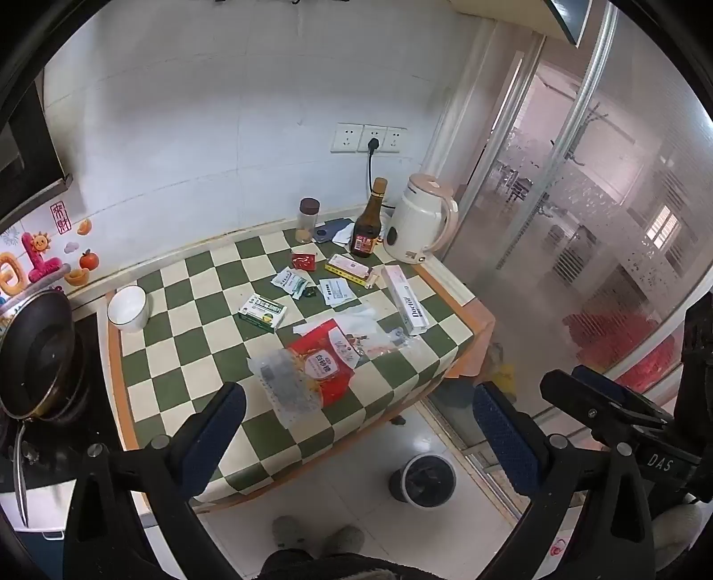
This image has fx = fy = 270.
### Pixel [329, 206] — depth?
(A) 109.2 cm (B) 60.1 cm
A

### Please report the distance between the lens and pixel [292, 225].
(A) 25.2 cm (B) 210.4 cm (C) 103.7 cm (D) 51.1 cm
C

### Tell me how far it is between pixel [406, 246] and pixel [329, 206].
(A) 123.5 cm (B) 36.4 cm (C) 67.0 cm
B

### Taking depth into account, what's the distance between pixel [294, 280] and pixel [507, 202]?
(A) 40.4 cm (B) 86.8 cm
B

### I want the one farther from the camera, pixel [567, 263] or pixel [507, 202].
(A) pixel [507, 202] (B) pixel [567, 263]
A

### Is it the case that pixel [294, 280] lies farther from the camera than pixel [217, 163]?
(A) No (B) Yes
B

